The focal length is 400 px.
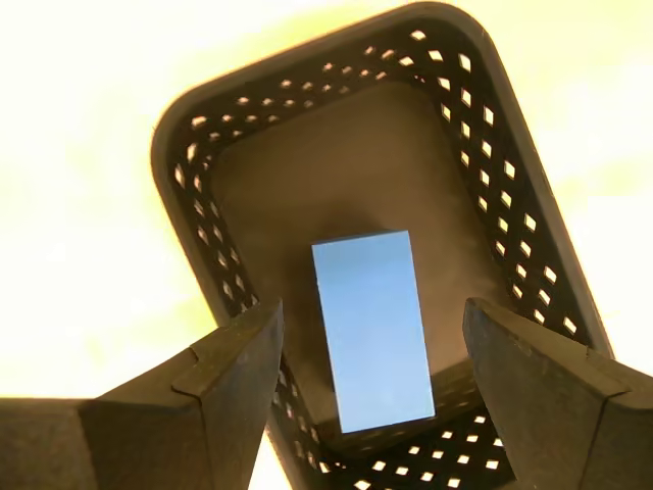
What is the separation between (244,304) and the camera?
17.4 cm

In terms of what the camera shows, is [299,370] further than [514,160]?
Yes

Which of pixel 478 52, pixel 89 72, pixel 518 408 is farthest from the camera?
pixel 89 72

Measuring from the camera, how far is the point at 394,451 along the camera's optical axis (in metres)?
0.206

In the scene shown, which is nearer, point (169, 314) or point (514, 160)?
point (514, 160)

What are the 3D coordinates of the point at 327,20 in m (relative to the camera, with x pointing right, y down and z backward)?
(-0.004, -0.115, -0.201)

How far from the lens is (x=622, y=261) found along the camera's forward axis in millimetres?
221

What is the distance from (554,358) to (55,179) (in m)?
0.220

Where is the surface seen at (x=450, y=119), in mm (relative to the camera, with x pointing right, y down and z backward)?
(57, -63, -195)

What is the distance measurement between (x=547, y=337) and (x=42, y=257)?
8.62 inches

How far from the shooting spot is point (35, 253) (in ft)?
0.635

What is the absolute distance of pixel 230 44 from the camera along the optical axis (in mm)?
197

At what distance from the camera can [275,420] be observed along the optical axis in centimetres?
15.4

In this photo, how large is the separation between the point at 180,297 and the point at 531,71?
218 millimetres

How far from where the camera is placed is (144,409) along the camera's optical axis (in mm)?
44

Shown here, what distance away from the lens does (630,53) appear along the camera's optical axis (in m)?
0.215

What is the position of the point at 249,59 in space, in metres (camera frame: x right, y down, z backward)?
(-0.043, -0.095, -0.198)

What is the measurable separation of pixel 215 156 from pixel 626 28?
0.229 meters

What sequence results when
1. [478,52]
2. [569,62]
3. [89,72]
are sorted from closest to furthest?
[478,52] < [89,72] < [569,62]

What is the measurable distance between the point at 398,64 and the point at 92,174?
15.7cm

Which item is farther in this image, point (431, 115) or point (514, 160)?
point (431, 115)

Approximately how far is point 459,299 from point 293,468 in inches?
4.58

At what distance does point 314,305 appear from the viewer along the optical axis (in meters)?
0.206
